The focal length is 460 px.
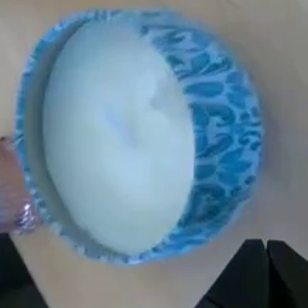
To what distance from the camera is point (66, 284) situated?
177mm

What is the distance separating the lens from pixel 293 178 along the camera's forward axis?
0.374 feet

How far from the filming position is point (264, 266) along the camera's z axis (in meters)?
0.09

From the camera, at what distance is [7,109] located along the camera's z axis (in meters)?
0.18

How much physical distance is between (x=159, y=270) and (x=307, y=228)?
0.05 metres

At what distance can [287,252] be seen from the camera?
0.302ft

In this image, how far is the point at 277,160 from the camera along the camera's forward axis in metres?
0.12

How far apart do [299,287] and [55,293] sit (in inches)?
5.05

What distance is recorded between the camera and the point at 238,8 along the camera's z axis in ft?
0.39

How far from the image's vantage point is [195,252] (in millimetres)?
137

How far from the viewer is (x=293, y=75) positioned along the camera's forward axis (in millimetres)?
111

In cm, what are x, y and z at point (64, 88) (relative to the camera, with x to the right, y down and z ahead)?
(-2.5, -1.8, 13.7)

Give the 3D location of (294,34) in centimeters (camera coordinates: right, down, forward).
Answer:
(3.4, -2.9, 11.0)

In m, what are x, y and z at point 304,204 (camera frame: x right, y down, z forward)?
(0.038, 0.013, 0.113)

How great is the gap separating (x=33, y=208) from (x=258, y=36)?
0.344ft

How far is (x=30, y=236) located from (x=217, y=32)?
112 millimetres

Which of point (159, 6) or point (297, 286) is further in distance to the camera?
point (159, 6)

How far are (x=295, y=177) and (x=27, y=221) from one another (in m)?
0.11

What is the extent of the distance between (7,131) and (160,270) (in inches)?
3.28
